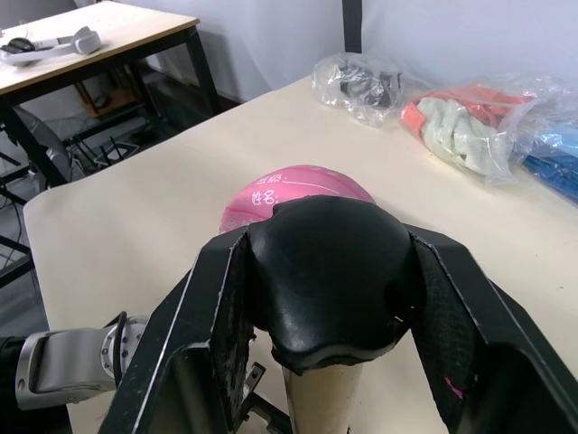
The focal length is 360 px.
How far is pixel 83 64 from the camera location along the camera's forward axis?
1.230 m

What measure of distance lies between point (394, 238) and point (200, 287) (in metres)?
0.045

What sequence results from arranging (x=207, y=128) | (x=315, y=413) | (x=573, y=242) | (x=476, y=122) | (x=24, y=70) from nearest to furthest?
(x=315, y=413) → (x=573, y=242) → (x=476, y=122) → (x=207, y=128) → (x=24, y=70)

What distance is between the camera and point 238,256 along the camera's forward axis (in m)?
0.080

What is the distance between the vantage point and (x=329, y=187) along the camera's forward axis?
0.337 metres

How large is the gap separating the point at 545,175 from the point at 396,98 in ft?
0.994

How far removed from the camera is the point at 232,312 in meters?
0.069

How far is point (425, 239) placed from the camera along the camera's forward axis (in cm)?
8.0

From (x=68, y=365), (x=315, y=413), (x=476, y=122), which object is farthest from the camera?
(x=476, y=122)

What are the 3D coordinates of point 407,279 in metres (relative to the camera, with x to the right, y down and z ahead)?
(0.025, 0.014, 0.076)

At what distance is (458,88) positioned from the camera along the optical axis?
62.6 centimetres

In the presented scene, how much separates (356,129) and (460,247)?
64.2 cm

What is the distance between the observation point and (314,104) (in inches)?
31.14

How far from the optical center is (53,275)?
52.6cm

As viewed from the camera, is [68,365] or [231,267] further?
[68,365]

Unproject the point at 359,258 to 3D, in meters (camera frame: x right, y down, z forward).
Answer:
(0.015, 0.009, 0.076)

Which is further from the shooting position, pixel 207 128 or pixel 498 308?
pixel 207 128

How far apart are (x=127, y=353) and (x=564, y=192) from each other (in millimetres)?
560

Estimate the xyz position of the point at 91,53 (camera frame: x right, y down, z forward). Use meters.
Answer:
(-0.730, -0.600, 1.262)

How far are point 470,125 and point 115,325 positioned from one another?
0.550 meters

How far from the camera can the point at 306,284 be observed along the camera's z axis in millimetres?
73

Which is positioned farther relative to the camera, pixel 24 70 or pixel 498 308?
pixel 24 70

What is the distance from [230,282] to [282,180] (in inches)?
11.22
